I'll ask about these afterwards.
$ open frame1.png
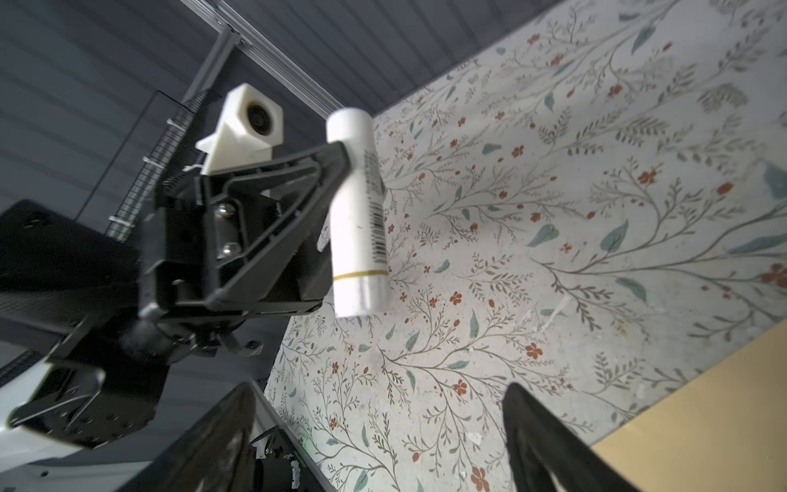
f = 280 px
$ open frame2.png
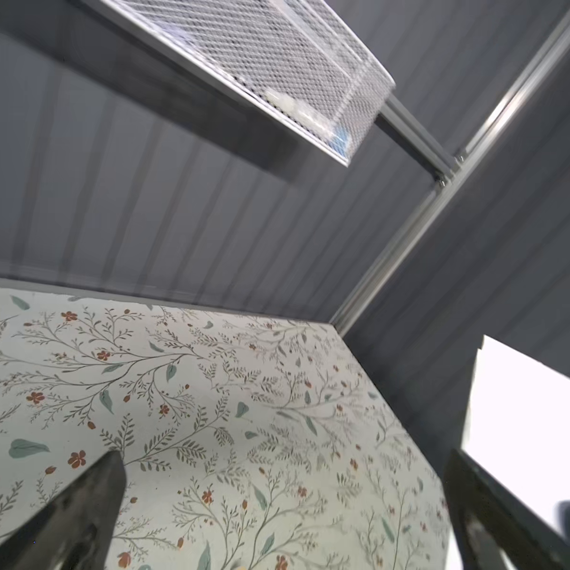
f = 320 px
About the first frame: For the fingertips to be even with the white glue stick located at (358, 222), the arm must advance 45 mm.
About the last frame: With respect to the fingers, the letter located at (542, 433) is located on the right.
